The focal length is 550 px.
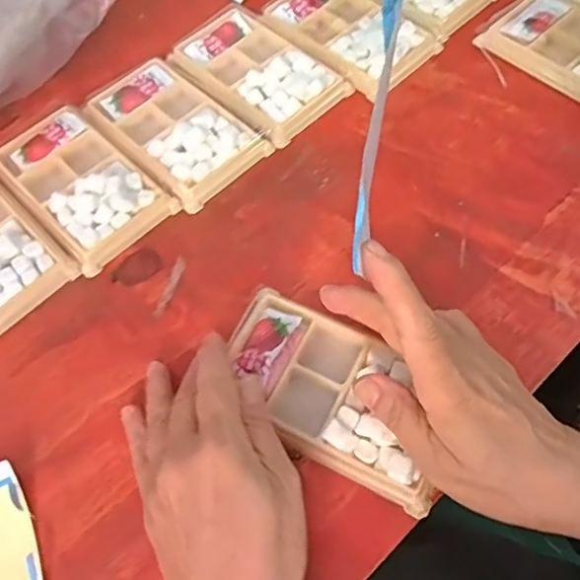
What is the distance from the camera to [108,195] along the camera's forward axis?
14.66 inches

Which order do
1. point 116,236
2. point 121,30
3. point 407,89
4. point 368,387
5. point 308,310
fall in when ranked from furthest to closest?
1. point 121,30
2. point 407,89
3. point 116,236
4. point 308,310
5. point 368,387

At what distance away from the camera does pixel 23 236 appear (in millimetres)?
369

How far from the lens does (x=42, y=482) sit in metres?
0.305

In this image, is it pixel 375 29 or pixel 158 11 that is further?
pixel 158 11

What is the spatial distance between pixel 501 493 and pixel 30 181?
357 mm

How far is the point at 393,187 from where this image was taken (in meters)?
0.381

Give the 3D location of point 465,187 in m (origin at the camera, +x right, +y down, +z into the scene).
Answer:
(0.120, -0.070, 0.380)

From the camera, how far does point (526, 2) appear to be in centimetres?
44.1

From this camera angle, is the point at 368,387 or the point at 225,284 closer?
the point at 368,387

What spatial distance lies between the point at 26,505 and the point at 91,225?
0.175 metres

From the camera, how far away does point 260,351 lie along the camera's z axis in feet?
1.047

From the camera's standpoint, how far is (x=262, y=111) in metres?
0.411

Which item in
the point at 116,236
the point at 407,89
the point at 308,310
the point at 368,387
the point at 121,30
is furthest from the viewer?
the point at 121,30

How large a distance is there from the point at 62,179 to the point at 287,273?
18.0 centimetres

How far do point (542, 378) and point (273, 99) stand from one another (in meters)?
0.267

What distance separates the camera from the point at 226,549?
230 mm

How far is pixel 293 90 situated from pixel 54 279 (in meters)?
0.217

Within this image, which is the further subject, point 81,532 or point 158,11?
point 158,11

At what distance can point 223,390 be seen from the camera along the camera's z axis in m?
0.273

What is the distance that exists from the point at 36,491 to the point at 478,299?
0.279 meters

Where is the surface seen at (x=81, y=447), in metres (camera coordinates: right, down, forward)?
(-0.119, 0.090, 0.314)

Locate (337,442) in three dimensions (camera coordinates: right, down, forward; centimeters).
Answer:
(2.5, 8.1, 29.2)
